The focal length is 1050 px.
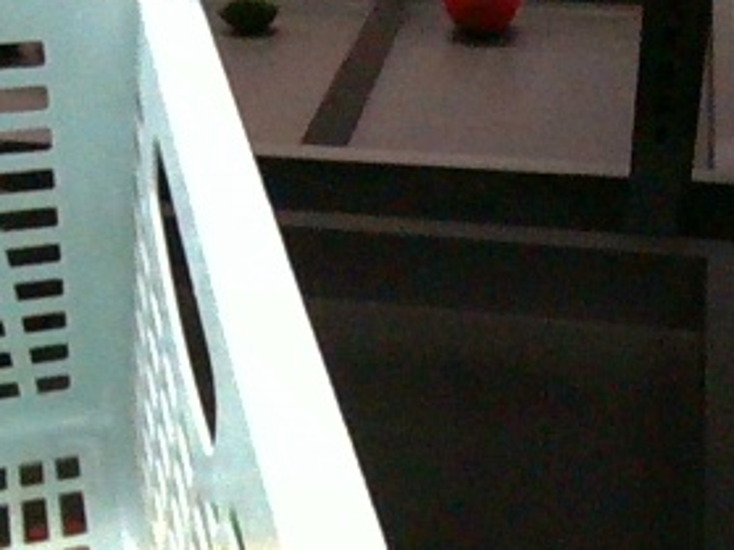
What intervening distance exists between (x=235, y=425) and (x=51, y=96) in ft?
0.614

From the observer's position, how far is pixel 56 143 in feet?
1.196

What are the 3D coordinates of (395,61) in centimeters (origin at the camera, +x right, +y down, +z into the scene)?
(3.8, -26.0, 133.3)

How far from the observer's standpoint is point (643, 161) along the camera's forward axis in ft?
2.719

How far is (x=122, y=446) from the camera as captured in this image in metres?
0.421

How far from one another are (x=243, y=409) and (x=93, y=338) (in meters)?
0.224

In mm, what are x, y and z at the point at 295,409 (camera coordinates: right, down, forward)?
(-13, 25, 195)

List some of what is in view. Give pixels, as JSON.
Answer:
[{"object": "avocado", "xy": [248, 9]}]

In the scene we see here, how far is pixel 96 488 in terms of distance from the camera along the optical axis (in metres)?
0.408

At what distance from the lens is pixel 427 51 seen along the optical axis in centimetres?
136.9

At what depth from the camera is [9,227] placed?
389mm

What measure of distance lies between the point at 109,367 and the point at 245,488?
0.759 ft

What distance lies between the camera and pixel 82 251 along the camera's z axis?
1.266 ft

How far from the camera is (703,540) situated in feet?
1.779
